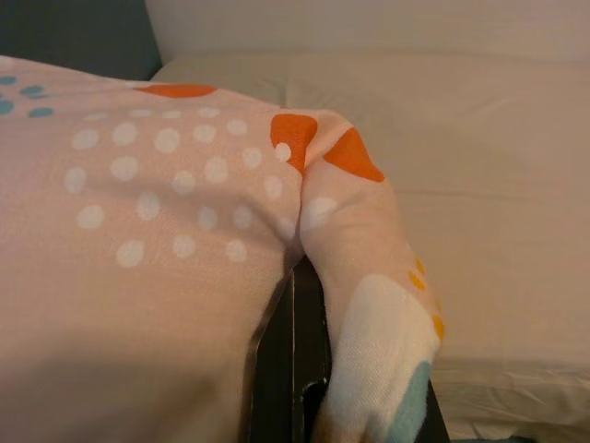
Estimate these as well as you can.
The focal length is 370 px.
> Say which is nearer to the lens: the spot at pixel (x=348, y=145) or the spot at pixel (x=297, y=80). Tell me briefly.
The closer one is the spot at pixel (x=348, y=145).
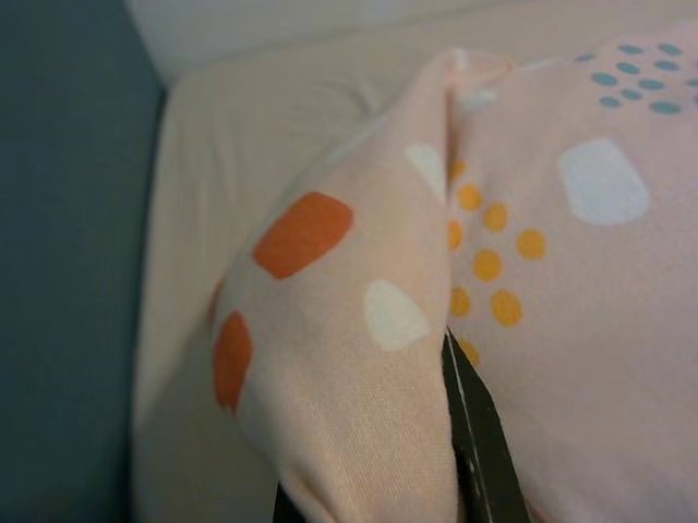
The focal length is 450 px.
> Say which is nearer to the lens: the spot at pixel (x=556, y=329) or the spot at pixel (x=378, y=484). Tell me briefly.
The closer one is the spot at pixel (x=378, y=484).
